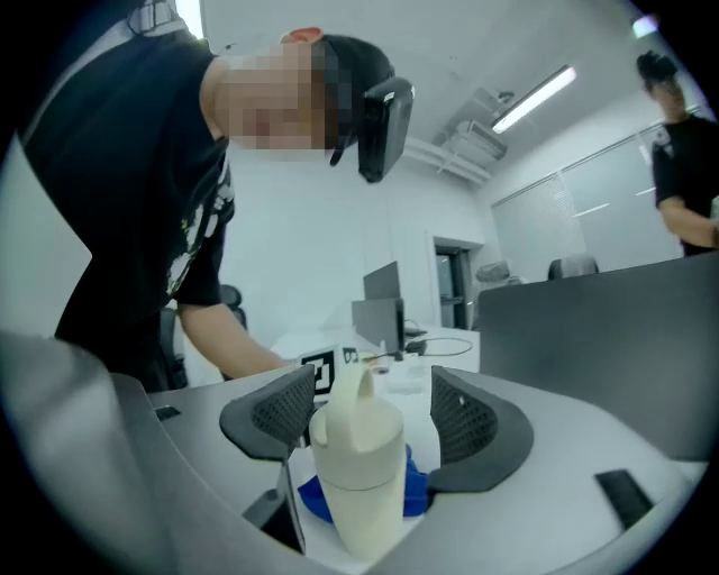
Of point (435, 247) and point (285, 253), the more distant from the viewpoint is point (435, 247).
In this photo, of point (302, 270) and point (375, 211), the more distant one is point (375, 211).
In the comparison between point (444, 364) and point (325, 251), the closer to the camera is point (444, 364).
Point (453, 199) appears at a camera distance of 8 feet.
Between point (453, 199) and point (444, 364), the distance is 9 feet.
